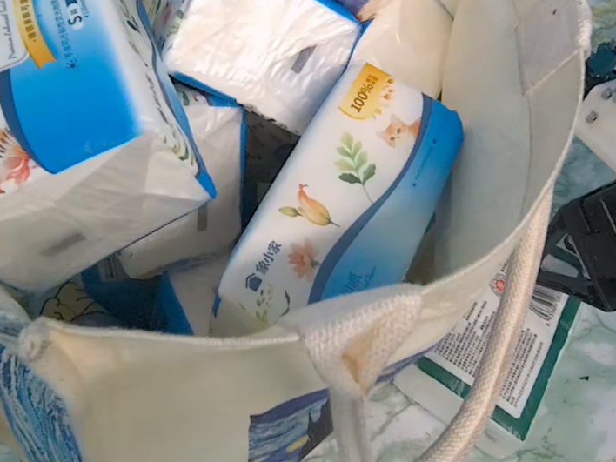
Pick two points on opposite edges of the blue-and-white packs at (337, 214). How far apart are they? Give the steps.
Physical size ≈ 6.7 cm
Opposite edges: (275, 177), (410, 258)
Size in the image = √((410 − 275)² + (258 − 177)²) = 157 px
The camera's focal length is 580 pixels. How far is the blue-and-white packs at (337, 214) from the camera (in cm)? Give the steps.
Distance = focal length × physical size ÷ size in the image = 580 × 6.7 ÷ 157 = 24.8 cm
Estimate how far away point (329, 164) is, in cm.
26.1
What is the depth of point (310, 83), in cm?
30.1
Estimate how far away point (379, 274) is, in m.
0.24
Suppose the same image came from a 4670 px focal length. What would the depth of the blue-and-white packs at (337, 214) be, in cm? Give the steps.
Distance = focal length × physical size ÷ size in the image = 4670 × 6.7 ÷ 157 = 199.3 cm
